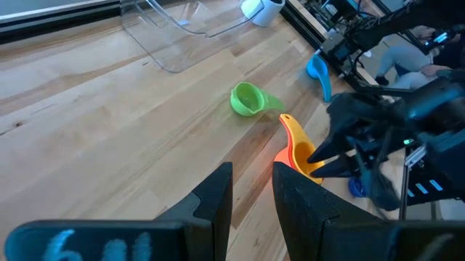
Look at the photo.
Is the separation between the green cup and the tool tip below 30 in?
A: No
B: Yes
B

